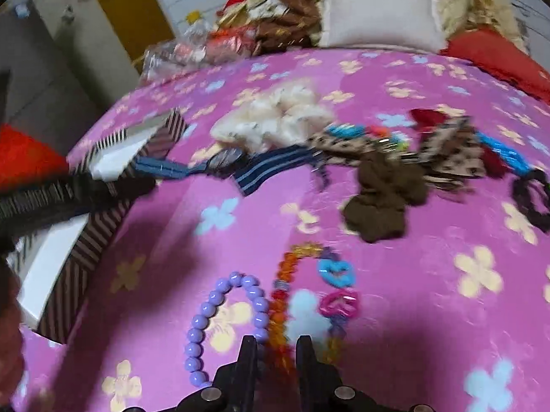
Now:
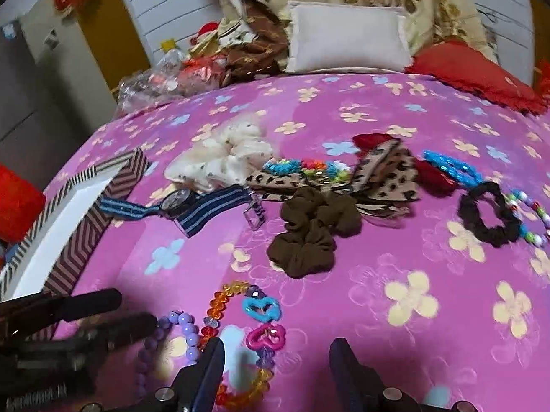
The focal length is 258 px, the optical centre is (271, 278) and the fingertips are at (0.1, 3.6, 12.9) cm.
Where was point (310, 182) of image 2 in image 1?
[376, 149]
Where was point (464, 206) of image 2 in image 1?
[517, 190]
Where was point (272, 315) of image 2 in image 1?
[347, 280]
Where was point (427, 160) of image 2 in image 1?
[481, 141]
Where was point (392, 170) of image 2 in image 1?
[457, 145]
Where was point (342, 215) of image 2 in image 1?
[416, 183]
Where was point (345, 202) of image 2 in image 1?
[414, 171]
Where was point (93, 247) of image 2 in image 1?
[127, 208]
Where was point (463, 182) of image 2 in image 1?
[513, 167]
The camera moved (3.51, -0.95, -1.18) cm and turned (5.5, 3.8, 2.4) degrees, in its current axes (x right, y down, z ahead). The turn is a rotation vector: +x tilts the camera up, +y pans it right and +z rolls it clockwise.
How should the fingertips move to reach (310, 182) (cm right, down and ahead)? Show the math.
Match in image 1: (376, 149)
Lens distortion: too large to triangulate
Depth ≈ 19.2 cm
Right of the camera ≈ 3.0 cm
Down from the camera ≈ -7.6 cm
Offset = (right, down, depth) - fingertips = (3.0, -7.6, 19.2) - (0.1, 3.6, 12.9) = (2.9, -11.2, 6.3) cm
Between the fingers? no
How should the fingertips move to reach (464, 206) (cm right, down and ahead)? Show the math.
Match in image 1: (517, 190)
Lens distortion: too large to triangulate
Depth ≈ 16.1 cm
Right of the camera ≈ 15.7 cm
Down from the camera ≈ -5.9 cm
Offset = (right, down, depth) - fingertips = (15.7, -5.9, 16.1) - (0.1, 3.6, 12.9) = (15.6, -9.5, 3.2) cm
Between the fingers? no
